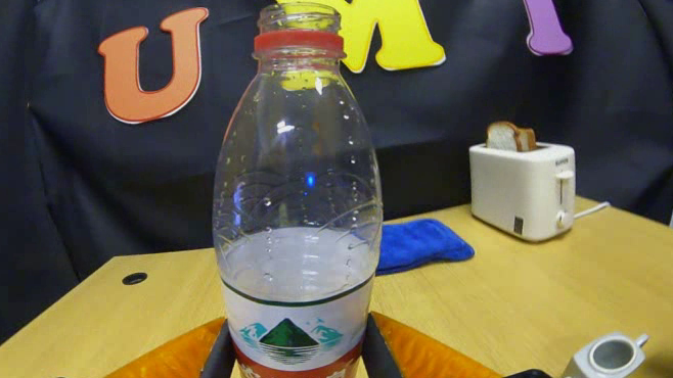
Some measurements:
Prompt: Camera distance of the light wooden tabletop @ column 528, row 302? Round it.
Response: approximately 12 in

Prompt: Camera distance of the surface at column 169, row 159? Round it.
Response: approximately 23 in

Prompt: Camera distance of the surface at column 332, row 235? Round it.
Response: approximately 4 in

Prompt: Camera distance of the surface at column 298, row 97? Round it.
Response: approximately 3 in

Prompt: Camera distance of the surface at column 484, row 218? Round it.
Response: approximately 21 in

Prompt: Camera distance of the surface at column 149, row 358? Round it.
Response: approximately 3 in

